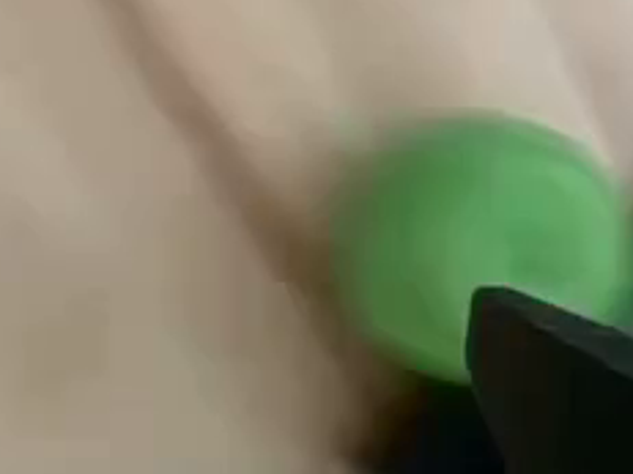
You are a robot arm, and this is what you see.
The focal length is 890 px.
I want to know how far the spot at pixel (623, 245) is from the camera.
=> About 0.296 metres from the camera.
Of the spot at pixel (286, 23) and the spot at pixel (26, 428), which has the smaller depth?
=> The spot at pixel (26, 428), it seems.
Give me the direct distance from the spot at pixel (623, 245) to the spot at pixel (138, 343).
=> Straight line: 0.149 metres.
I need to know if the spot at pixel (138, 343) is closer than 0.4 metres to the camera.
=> Yes
